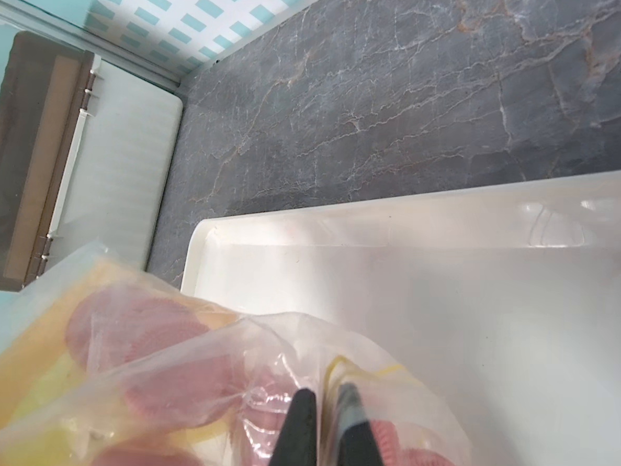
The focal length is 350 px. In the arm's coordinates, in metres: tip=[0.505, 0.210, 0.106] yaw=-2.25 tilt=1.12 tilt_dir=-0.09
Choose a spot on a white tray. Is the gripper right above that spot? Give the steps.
White tray: pixel (609, 311)
Spot straight below the gripper: (477, 400)
Offset right in the picture ~ 0.052 m
Offset up in the picture ~ 0.029 m
Picture right, in the arm's axes = (cos(yaw), sin(yaw)) = (cos(-2.25), sin(-2.25)) = (-0.628, -0.778)
Picture up, in the arm's axes = (-sin(yaw), cos(yaw)) = (0.778, -0.628)
Move = offset right * picture right + offset up * picture up = 0.052 * (-0.628, -0.778) + 0.029 * (0.778, -0.628) = (-0.010, -0.059) m
Goal = tip + move = (0.505, 0.210) + (-0.010, -0.059) = (0.495, 0.151) m
Distance to move = sqrt((-0.010)**2 + (-0.059)**2) = 0.060 m
Lined up (within 0.02 m)? 0.060 >= 0.02, so no
